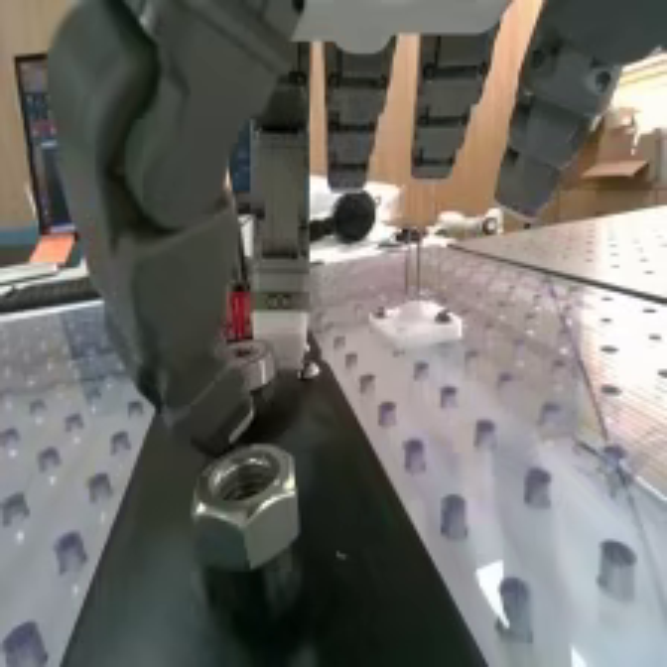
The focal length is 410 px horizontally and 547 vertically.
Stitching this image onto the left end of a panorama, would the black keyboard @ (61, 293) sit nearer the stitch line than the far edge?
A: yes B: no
B: no
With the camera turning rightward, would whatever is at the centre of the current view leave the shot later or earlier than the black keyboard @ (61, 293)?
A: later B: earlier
A: later
